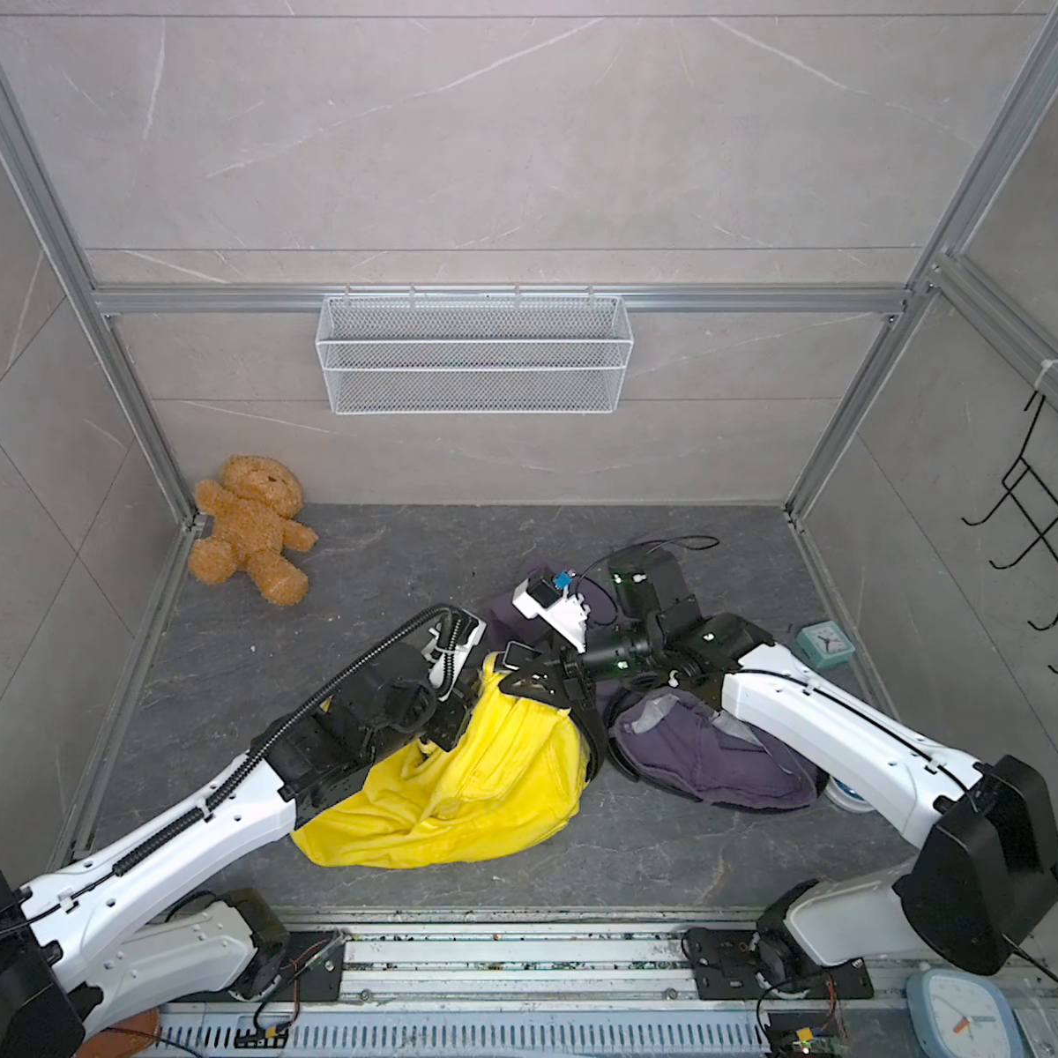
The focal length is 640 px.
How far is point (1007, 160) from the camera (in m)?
0.789
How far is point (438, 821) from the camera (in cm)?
77.9
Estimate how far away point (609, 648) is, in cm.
67.2
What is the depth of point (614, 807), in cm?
87.6
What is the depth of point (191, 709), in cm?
96.7
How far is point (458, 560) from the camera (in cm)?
115.5
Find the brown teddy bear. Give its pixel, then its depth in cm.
(249, 512), 109.7 cm
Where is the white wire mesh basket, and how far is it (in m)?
(360, 355), 0.910 m
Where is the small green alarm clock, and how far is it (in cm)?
(823, 644), 101.2 cm
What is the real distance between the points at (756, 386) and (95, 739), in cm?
119.7
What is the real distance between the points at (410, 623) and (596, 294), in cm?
63.1
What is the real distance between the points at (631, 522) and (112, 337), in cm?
92.0
